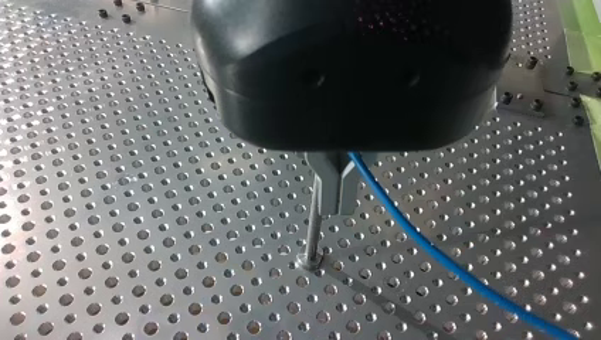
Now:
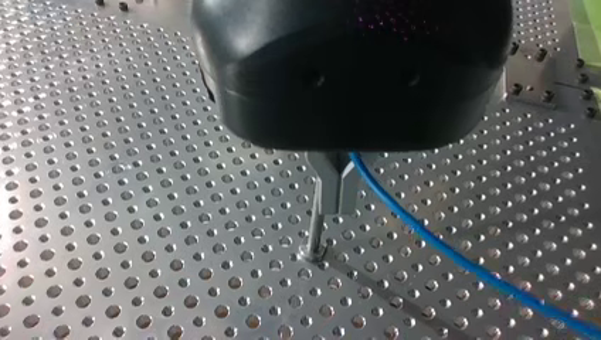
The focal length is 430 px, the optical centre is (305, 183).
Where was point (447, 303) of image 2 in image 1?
[437, 309]
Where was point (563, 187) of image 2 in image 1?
[550, 195]
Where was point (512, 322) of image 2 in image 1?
[498, 326]
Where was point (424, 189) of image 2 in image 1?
[416, 197]
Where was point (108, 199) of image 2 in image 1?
[115, 210]
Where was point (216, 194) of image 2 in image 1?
[218, 204]
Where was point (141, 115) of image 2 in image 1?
[144, 127]
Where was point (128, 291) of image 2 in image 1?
[136, 299]
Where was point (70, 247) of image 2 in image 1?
[79, 257]
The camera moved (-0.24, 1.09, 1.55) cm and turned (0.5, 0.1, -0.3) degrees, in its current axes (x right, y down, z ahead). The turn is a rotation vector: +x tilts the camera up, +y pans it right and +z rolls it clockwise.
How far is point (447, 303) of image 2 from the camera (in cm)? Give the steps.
Match in image 1: (437, 309)
Lens distortion: small
Without the rotation = (437, 309) rotated by (-0.5, -0.1, 0.3) degrees = (436, 314)
Shift in x = 436 - 447 = -11 px
Pixels from centre = 436 - 305 = 131 px
Depth = (focal length · move right - pixels from centre · move ahead) / shift = (430 · (-0.24) - 131 · 1.55) / (-11) = (-103.2 - 203.05) / (-11) = -306.25 / (-11) = 27.8 cm
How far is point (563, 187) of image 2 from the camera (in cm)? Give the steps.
Match in image 1: (550, 195)
Lens distortion: small
Without the rotation = (550, 195) rotated by (-0.5, -0.1, 0.3) degrees = (549, 200)
Shift in x = 549 - 563 = -14 px
Pixels from centre = 549 - 305 = 244 px
Depth = (focal length · move right - pixels from centre · move ahead) / shift = (430 · (-0.24) - 244 · 1.55) / (-14) = (-103.2 - 378.2) / (-14) = -481.4 / (-14) = 34.4 cm
